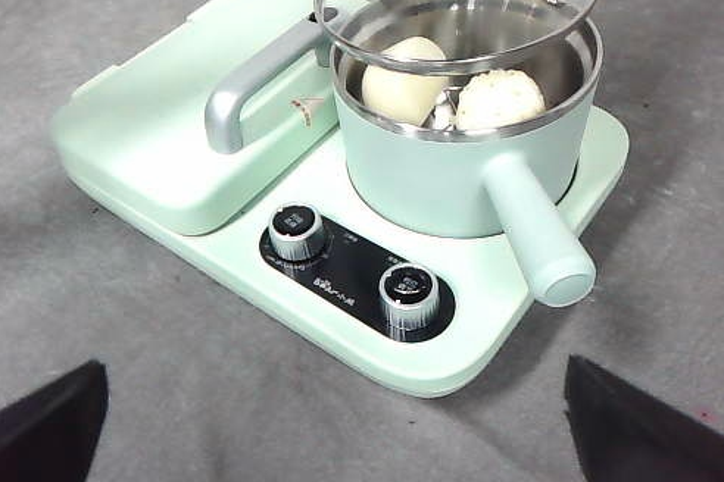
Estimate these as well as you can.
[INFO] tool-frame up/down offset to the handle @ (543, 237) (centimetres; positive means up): -4.9
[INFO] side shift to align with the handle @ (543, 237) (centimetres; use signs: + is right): +9.8
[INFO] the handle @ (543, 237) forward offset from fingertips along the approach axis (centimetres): 18.8
